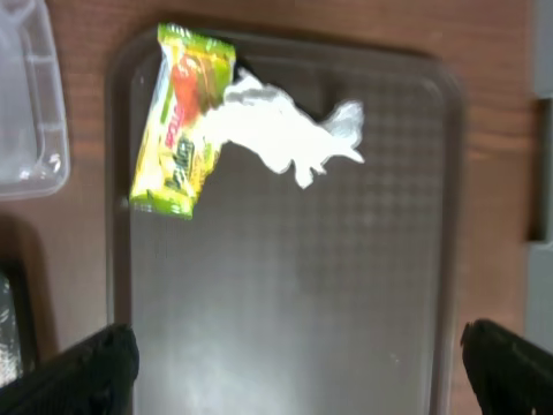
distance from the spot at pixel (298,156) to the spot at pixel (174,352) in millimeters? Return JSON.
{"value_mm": 183}
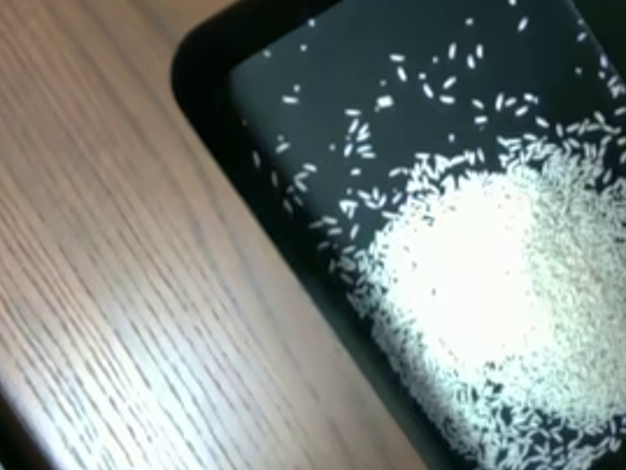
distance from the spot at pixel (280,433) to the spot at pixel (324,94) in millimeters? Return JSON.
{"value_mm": 156}
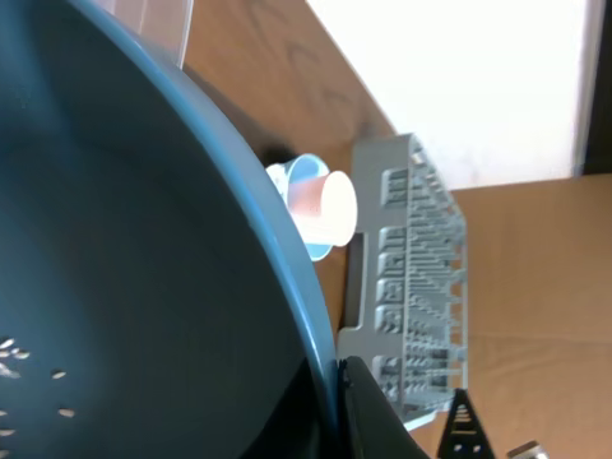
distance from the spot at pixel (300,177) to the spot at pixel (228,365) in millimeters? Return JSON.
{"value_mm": 342}
